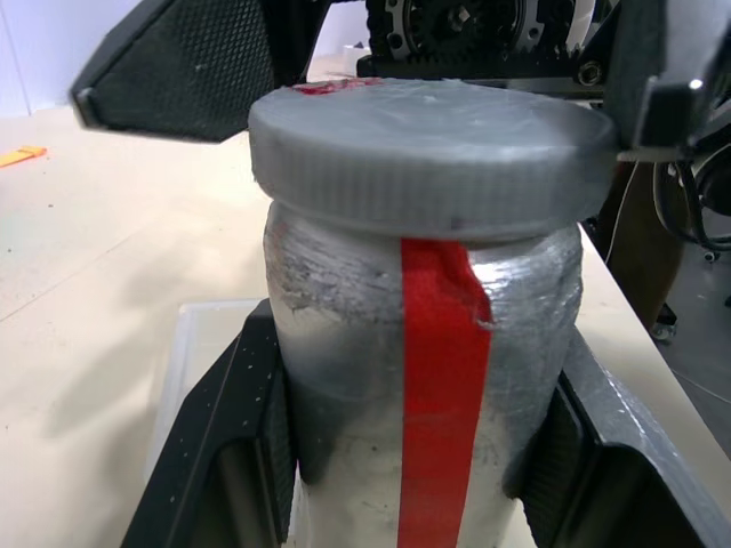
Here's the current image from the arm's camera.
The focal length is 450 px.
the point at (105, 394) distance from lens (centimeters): 22.5
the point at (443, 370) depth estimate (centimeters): 5.6
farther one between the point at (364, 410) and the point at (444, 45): point at (444, 45)
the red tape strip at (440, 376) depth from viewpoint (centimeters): 5.6
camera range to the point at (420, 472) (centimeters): 6.3
